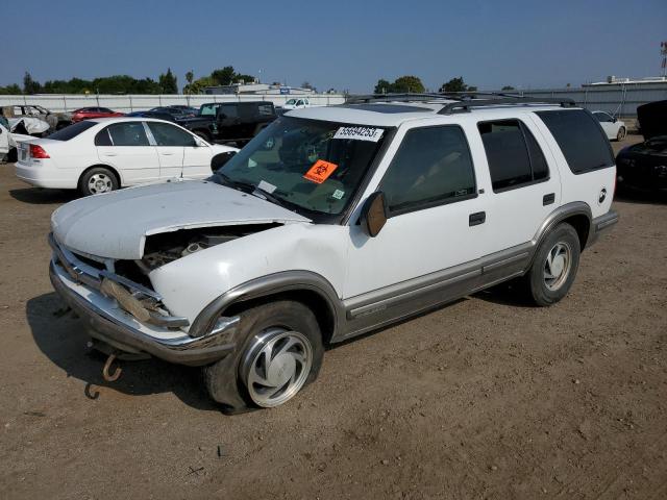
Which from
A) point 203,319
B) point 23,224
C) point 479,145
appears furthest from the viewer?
point 23,224

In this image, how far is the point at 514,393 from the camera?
3770 millimetres

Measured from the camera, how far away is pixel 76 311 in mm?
3287

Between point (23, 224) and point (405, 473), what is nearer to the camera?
point (405, 473)

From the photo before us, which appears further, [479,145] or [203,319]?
[479,145]

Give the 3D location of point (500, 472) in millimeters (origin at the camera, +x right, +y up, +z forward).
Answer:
(930, -1237, 2979)

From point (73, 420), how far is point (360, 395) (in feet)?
6.04

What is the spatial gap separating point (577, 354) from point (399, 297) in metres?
1.66

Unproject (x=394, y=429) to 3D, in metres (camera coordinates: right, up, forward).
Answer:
(0.38, -1.12, 3.33)

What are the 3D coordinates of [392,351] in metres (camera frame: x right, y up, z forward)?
(0.47, -0.82, 4.32)

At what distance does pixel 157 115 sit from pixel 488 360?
75.4 ft

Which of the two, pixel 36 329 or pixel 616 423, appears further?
pixel 36 329

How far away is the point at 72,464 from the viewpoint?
9.72 ft

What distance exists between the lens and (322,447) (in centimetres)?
316

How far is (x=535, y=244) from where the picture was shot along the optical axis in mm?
4762

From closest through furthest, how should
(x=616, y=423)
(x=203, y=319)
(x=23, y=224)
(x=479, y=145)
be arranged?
(x=203, y=319)
(x=616, y=423)
(x=479, y=145)
(x=23, y=224)

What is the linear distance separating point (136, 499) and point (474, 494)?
1.75m

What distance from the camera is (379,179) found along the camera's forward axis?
3607mm

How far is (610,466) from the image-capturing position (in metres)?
3.04

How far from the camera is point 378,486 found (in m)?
2.85

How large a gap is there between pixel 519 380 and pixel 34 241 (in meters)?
6.40

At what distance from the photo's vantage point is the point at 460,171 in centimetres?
409

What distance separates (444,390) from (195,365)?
1.79 metres
